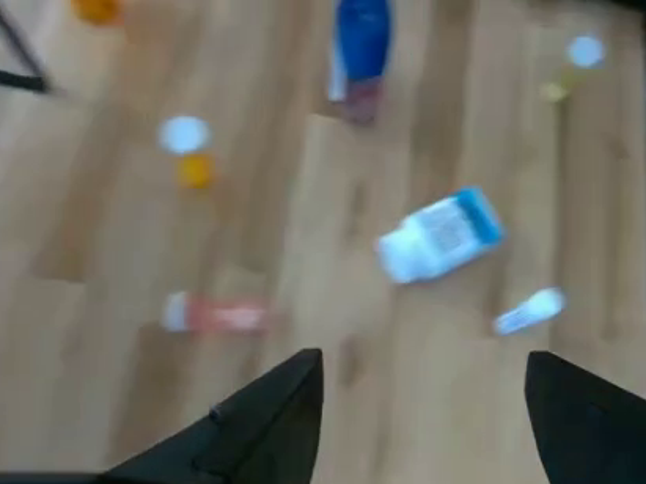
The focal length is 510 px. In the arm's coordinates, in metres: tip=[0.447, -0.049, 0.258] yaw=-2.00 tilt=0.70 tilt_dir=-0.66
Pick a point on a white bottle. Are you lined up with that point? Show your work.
White bottle: at (450, 233)
Spot straight below the gripper: (334, 434)
Gap right in the picture ≈ 0.077 m
Gap up in the picture ≈ 0.141 m
Picture right, in the arm's axes = (cos(yaw), sin(yaw)) = (cos(-2.00), sin(-2.00)) = (-0.416, -0.909)
Picture up, in the arm's axes = (-sin(yaw), cos(yaw)) = (0.909, -0.416)
Move = gap right × picture right + gap up × picture up = 0.077 × (-0.416, -0.909) + 0.141 × (0.909, -0.416) = (0.096, -0.129) m
Goal = tip + move = (0.447, -0.049) + (0.096, -0.129) = (0.543, -0.178) m
Distance to move = √(0.096² + (-0.129)²) = 0.161 m
Lined up (within 0.02 m)? 0.161 ≥ 0.02, so no
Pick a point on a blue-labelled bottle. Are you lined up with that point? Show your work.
Blue-labelled bottle: at (362, 38)
Spot straight below the gripper: (334, 434)
Gap right in the picture ≈ 0.003 m
Gap up in the picture ≈ 0.261 m
Picture right, in the arm's axes = (cos(yaw), sin(yaw)) = (cos(-2.00), sin(-2.00)) = (-0.416, -0.909)
Picture up, in the arm's axes = (-sin(yaw), cos(yaw)) = (0.909, -0.416)
Move = gap right × picture right + gap up × picture up = 0.003 × (-0.416, -0.909) + 0.261 × (0.909, -0.416) = (0.236, -0.111) m
Goal = tip + move = (0.447, -0.049) + (0.236, -0.111) = (0.683, -0.160) m
Distance to move = √(0.236² + (-0.111)²) = 0.261 m
Lined up (within 0.02 m)? 0.261 ≥ 0.02, so no
